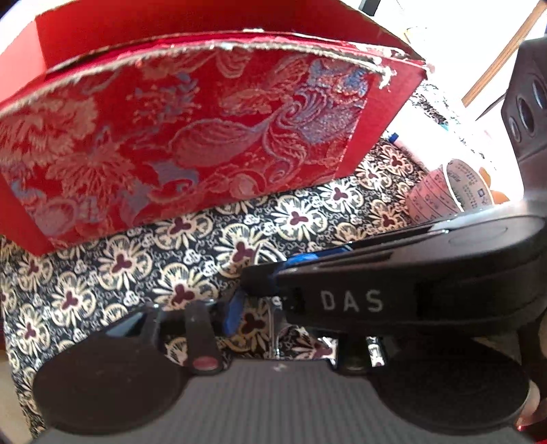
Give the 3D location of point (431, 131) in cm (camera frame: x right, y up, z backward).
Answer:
(18.3, 11.8, -25.8)

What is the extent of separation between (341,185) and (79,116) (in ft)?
0.655

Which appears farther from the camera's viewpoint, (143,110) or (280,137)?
(280,137)

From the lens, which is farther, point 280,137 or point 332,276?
point 280,137

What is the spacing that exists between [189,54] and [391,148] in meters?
0.247

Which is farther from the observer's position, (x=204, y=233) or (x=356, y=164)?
(x=356, y=164)

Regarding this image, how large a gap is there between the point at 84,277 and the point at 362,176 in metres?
0.246

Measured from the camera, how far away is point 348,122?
0.467 feet

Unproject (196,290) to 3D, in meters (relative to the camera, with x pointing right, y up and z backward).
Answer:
(-0.055, -0.041, -0.153)

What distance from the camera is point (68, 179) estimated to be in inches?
3.48

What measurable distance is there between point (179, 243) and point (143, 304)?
4.9 centimetres

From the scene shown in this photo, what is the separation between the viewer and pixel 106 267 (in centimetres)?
14.2

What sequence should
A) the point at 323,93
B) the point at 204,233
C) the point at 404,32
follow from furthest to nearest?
1. the point at 404,32
2. the point at 204,233
3. the point at 323,93

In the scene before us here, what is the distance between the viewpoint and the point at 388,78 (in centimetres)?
10.0

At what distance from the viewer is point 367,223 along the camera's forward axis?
208mm

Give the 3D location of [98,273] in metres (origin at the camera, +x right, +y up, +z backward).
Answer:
(-0.125, -0.032, -0.139)

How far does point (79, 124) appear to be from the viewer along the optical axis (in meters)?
0.068

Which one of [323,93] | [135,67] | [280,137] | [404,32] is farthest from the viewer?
[404,32]

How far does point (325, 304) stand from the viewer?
2.64 inches

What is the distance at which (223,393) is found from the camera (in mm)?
49

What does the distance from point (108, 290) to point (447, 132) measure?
380 mm

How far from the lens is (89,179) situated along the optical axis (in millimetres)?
97

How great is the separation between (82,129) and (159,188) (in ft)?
0.205
